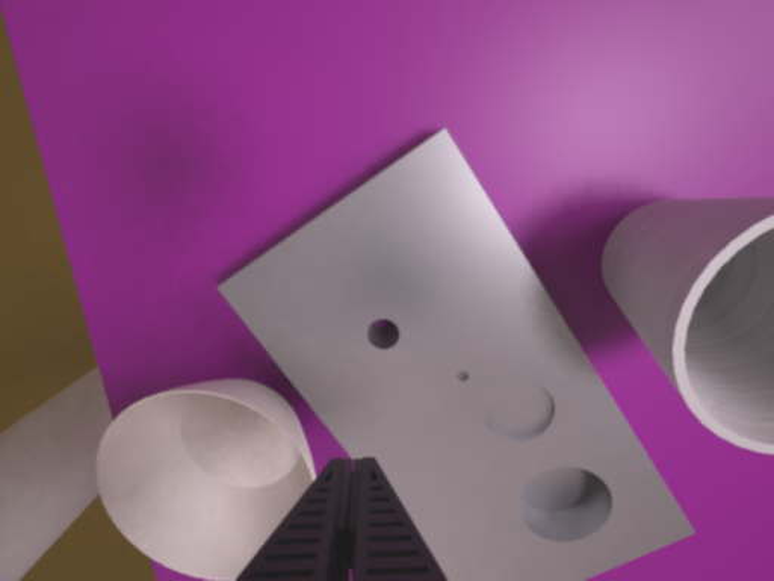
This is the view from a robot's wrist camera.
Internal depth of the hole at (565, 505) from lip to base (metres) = 0.020
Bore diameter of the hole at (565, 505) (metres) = 0.042
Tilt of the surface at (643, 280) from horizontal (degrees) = 83
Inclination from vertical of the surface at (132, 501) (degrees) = 20
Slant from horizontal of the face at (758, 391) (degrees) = 82
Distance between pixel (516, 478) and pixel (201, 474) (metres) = 0.164
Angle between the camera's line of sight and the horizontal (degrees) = 72
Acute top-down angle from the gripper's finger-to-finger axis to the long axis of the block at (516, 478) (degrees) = 57
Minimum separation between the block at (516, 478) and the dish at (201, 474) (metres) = 0.010
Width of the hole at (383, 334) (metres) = 0.014
